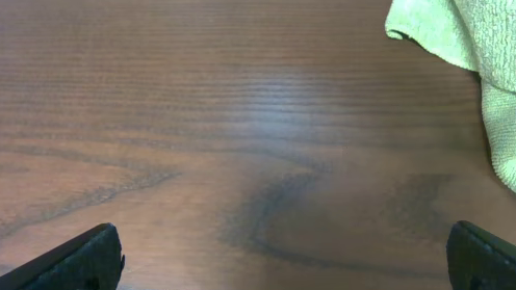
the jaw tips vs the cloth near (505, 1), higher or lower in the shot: lower
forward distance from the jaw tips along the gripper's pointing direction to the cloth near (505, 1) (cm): 11.7
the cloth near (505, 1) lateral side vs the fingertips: right
